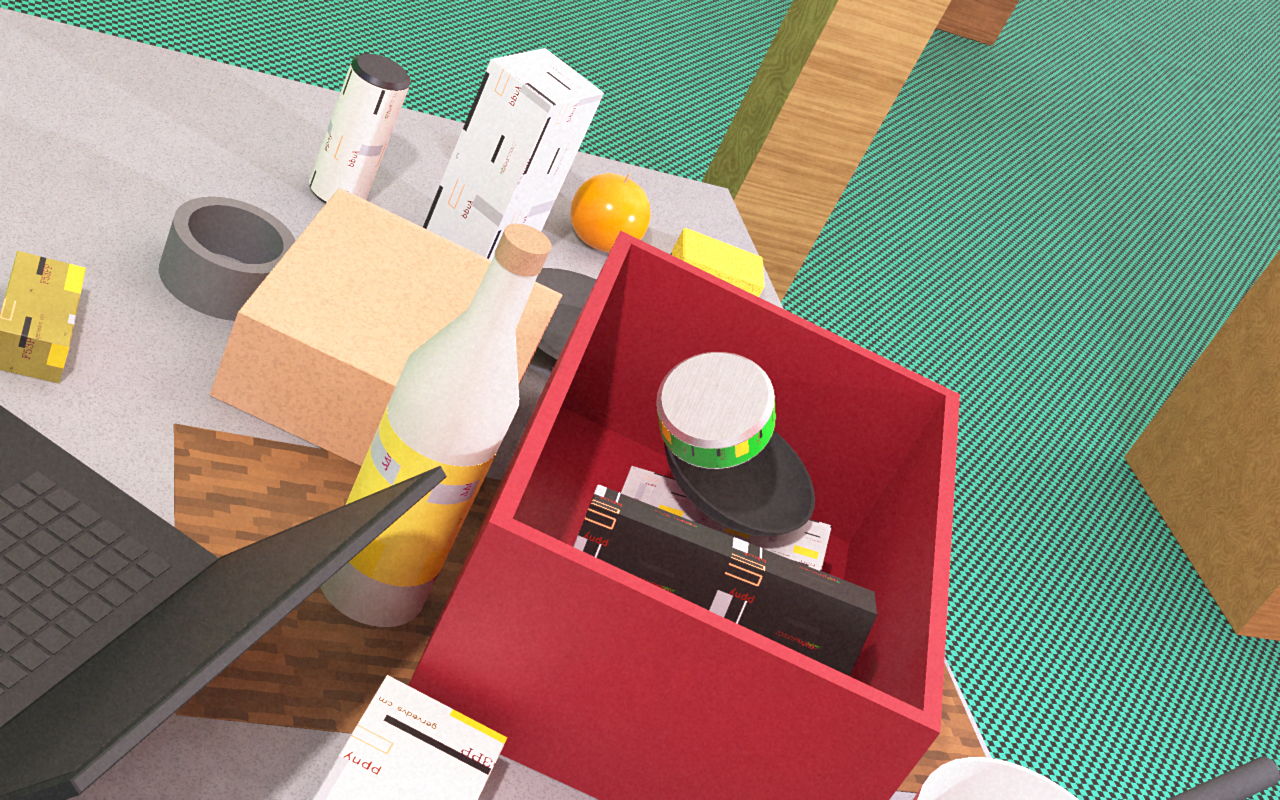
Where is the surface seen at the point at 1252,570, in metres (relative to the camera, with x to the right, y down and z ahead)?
(0.996, 0.277, 2.811)

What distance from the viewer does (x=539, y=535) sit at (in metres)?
1.03

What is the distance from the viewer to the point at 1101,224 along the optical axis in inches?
156.12

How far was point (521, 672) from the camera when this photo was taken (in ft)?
3.54

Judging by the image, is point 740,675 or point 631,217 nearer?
point 740,675

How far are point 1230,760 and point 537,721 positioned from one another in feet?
5.76

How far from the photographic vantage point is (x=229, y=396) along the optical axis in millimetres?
1271

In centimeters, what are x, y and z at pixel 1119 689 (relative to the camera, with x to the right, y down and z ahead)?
(71.3, 43.0, 257.1)

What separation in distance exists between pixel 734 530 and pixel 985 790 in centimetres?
27.1

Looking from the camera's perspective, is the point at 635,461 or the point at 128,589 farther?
the point at 635,461

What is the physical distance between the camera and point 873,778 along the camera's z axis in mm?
1071

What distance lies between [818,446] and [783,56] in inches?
52.88

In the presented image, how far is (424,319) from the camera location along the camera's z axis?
1.32 m

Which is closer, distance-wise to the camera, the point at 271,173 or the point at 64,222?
the point at 64,222

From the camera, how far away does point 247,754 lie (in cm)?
103.8

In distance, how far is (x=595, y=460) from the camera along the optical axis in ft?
4.60

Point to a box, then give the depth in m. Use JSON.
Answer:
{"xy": [39, 316], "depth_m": 1.211}

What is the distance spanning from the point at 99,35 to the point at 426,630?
29.22 inches
